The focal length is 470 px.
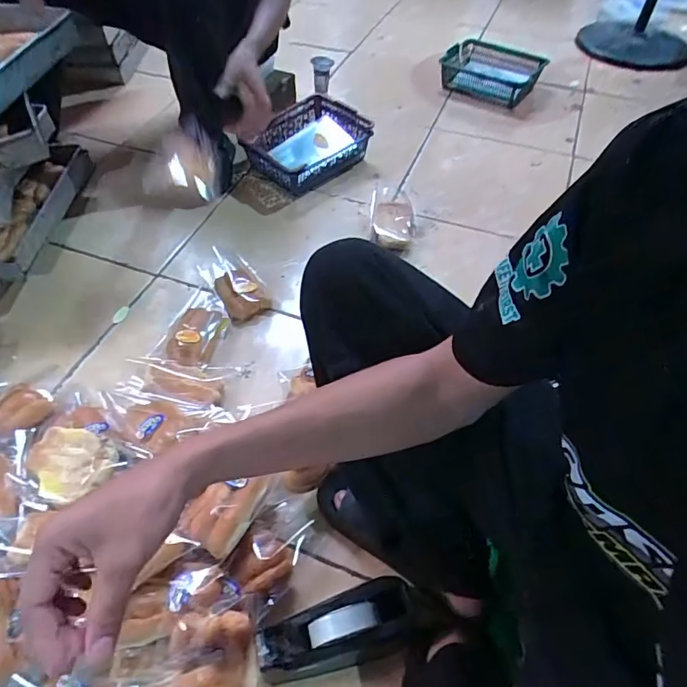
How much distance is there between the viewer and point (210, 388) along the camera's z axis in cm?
83.6

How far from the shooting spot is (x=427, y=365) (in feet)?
1.343

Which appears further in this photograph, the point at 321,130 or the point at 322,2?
the point at 322,2

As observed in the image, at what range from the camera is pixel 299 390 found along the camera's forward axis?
82.4 centimetres

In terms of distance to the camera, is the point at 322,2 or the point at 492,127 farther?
the point at 322,2

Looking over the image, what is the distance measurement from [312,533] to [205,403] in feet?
0.938

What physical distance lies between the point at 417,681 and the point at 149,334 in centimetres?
76.8

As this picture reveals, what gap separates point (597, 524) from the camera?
1.126ft

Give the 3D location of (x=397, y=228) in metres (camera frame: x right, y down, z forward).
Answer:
(0.128, -0.275, 1.122)

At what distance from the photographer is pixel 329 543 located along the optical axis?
0.699 meters

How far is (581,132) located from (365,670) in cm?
147.0

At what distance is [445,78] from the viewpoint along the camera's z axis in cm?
154.2

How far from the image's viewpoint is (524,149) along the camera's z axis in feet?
4.387

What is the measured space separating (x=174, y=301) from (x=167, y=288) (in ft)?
0.129

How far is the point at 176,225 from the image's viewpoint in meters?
1.190

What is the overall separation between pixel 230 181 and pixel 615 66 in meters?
1.419

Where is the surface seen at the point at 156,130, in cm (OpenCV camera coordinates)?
(-59.9, -68.0, 150.1)

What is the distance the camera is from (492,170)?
50.48 inches

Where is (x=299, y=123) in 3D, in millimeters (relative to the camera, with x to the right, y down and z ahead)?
(-124, -622, 1329)

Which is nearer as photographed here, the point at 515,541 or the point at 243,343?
the point at 515,541

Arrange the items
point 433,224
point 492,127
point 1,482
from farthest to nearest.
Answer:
point 492,127 → point 433,224 → point 1,482

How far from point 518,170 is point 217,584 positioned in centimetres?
121.9

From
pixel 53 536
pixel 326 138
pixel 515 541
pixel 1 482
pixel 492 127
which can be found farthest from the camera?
pixel 492 127
